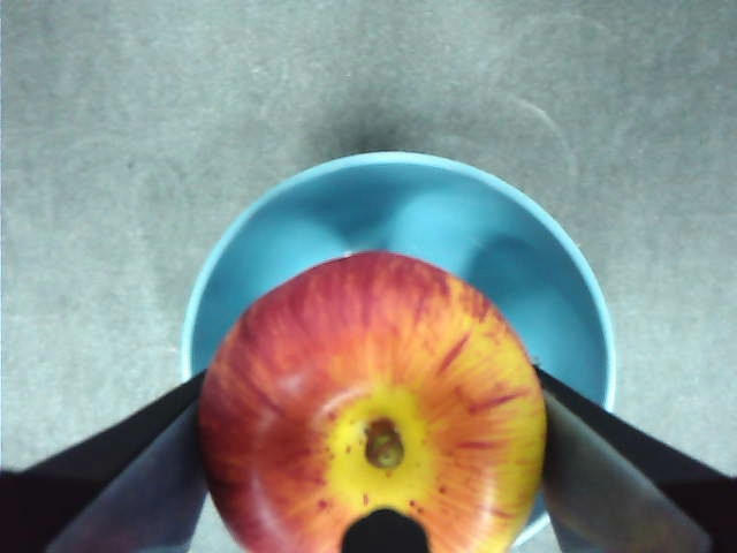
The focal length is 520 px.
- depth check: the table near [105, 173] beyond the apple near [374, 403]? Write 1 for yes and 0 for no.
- 1
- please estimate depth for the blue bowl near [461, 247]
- 18.3 cm
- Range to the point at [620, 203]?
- 19.0 cm
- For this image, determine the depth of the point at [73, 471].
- 7.7 cm
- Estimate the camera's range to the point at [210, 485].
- 9.8 cm
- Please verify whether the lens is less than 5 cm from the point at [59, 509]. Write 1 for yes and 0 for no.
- 0
